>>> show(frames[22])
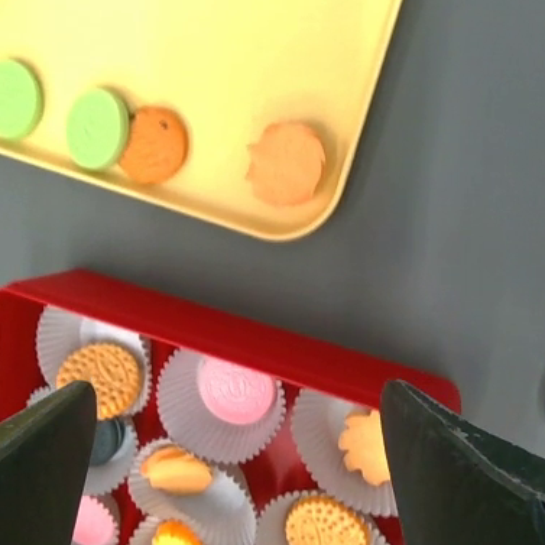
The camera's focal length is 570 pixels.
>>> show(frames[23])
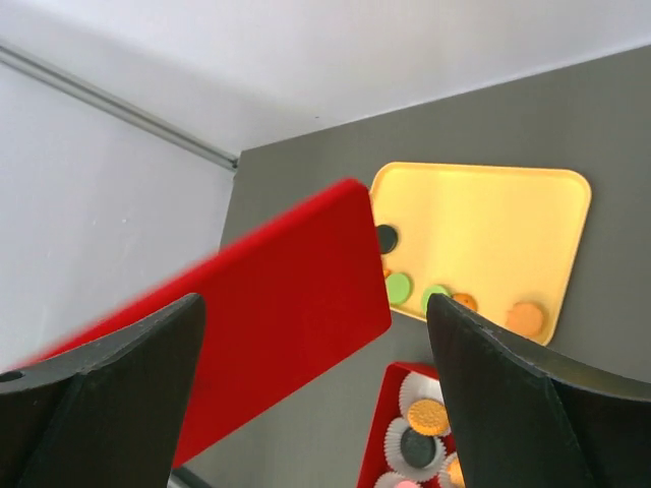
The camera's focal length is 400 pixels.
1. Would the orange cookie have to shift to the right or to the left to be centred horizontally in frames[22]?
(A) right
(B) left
A
